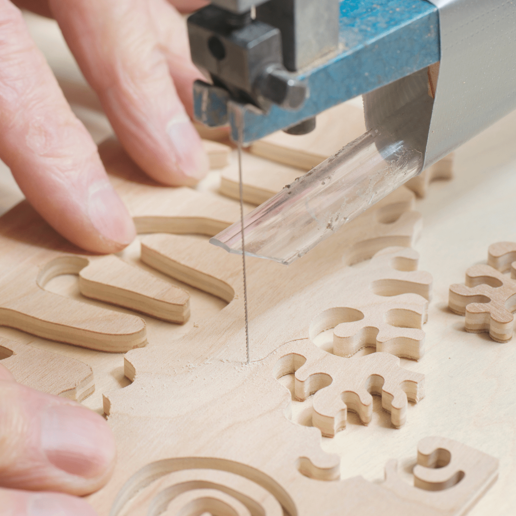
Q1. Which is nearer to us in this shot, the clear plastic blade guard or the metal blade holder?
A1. The metal blade holder.

